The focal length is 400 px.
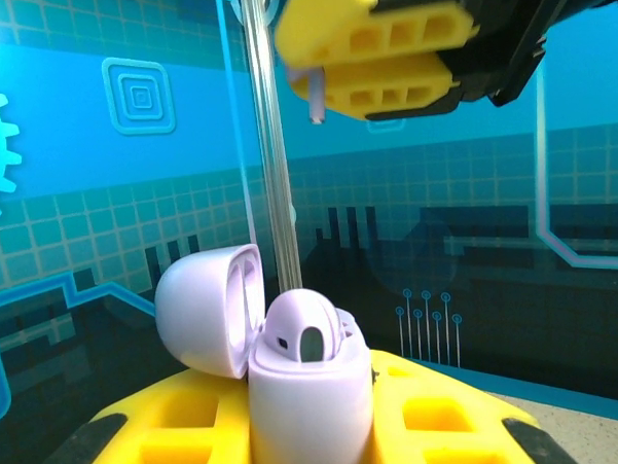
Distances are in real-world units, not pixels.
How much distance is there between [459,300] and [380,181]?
10.09 inches

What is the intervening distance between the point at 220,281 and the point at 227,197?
0.737 metres

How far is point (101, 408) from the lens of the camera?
0.585 metres

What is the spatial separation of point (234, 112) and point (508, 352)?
2.190 feet

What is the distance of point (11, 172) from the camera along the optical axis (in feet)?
1.624

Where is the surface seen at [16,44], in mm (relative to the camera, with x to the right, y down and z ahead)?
(-371, -238, 498)

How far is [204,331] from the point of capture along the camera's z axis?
0.063 m

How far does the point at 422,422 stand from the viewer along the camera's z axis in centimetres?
6.9

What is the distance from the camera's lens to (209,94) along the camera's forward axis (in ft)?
2.442

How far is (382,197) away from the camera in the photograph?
2.472 feet

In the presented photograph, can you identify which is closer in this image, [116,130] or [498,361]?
[116,130]

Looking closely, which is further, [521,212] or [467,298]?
[467,298]

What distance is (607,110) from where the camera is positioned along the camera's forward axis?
532mm

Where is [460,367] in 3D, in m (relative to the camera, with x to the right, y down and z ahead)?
(0.277, 0.249, 0.736)

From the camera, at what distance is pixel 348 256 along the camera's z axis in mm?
828

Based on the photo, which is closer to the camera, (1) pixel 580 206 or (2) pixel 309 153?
(1) pixel 580 206

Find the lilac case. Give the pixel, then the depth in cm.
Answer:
[310, 393], 5.7 cm

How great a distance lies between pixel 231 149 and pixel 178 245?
8.75 inches
